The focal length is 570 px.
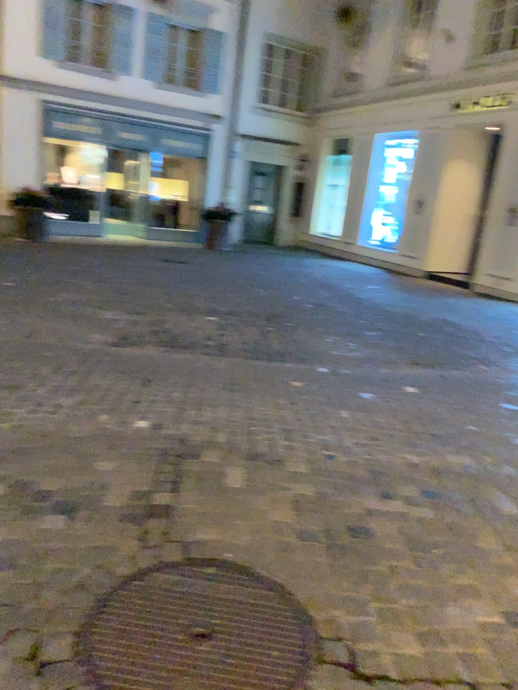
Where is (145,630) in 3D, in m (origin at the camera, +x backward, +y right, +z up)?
(-1.77, -0.35, -0.91)

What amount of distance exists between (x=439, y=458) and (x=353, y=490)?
710 millimetres

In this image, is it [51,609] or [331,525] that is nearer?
[51,609]

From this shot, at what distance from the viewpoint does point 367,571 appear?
2137 mm

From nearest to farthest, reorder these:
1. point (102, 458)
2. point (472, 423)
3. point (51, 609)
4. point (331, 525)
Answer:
point (51, 609) → point (331, 525) → point (102, 458) → point (472, 423)

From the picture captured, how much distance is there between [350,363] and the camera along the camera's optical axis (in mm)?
4848

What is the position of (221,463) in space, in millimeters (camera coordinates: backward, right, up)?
(-2844, -182, -626)

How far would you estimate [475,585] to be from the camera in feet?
6.99

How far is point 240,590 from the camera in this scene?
1.98m

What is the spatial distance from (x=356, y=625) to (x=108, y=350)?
3184 mm

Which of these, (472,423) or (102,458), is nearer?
(102,458)

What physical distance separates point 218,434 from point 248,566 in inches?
44.4

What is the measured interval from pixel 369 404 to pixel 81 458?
6.45 feet

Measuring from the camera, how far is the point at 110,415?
328 cm

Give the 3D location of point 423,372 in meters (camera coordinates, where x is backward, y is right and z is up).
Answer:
(-4.80, 1.39, -0.29)

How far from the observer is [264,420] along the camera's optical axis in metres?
3.43

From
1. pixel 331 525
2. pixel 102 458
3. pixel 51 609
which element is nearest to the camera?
pixel 51 609

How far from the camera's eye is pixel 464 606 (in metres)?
2.01

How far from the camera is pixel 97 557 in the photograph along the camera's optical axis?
2.07 meters

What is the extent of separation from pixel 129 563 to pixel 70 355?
2511 mm

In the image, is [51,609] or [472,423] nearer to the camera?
[51,609]

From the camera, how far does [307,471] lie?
284 centimetres

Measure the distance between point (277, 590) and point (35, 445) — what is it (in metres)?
1.46
